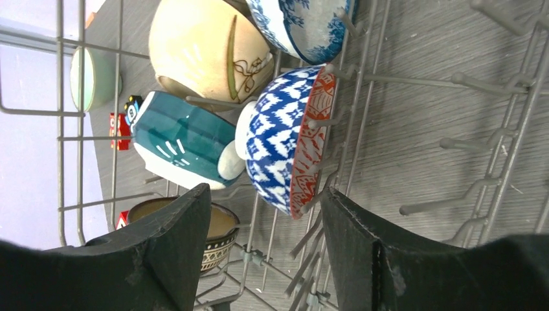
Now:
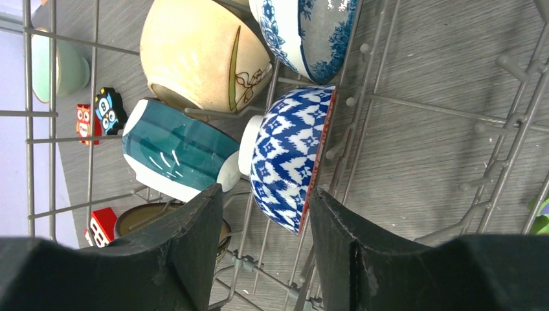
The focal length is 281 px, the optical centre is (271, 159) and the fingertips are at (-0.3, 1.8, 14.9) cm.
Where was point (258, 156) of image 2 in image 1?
[249, 134]
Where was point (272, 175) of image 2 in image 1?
[260, 151]
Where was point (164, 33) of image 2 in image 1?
[168, 28]
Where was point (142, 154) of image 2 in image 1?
[150, 143]
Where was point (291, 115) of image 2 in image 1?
[278, 92]
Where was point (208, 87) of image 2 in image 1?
[207, 75]
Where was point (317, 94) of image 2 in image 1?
[306, 71]
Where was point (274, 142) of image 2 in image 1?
[262, 118]
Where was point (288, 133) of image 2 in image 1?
[275, 108]
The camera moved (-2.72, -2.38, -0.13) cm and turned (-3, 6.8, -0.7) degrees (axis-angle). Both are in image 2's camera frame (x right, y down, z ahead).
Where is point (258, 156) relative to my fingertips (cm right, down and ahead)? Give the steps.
Match in image 1: (249, 134)
Lens distortion: small
Corrected for the turn = (249, 134) rotated by (3, -6.8, 0.7) degrees = (215, 118)
Disparity in x = 215 - 258 = -43 px
Pixels from centre = 215 - 271 = -56 px
Depth = (focal length × move right - pixels from centre × move ahead) / disparity = (281 × (-2.72) - (-56) × (-0.13)) / (-43) = (-764.32 - 7.28) / (-43) = -771.6 / (-43) = 17.9 cm
Right of the camera = (x - centre x) × depth / focal length = (258 - 271) × 17.9 / 281 = -0.8 cm
Down from the camera = (y - centre y) × depth / focal length = (156 - 159) × 17.9 / 281 = -0.2 cm
Offset = (right, down, depth) - fingertips = (-0.8, -0.2, 17.9) - (-0.3, 1.8, 14.9) = (-0.5, -2.0, 3.0) cm
Is that point where the fingertips would close? no
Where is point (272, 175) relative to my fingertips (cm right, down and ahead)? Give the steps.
Match in image 1: (260, 151)
Lens distortion: small
Corrected for the turn = (260, 151) rotated by (3, -6.8, 0.7) degrees = (226, 136)
Disparity in x = 226 - 272 = -46 px
Pixels from centre = 226 - 271 = -45 px
Depth = (focal length × move right - pixels from centre × move ahead) / disparity = (281 × (-2.72) - (-45) × (-0.13)) / (-46) = (-764.32 - 5.85) / (-46) = -770.17 / (-46) = 16.7 cm
Right of the camera = (x - centre x) × depth / focal length = (272 - 271) × 16.7 / 281 = 0.1 cm
Down from the camera = (y - centre y) × depth / focal length = (175 - 159) × 16.7 / 281 = 1.0 cm
Offset = (right, down, depth) - fingertips = (0.1, 1.0, 16.7) - (-0.3, 1.8, 14.9) = (0.4, -0.8, 1.8) cm
Is that point where the fingertips would close? no
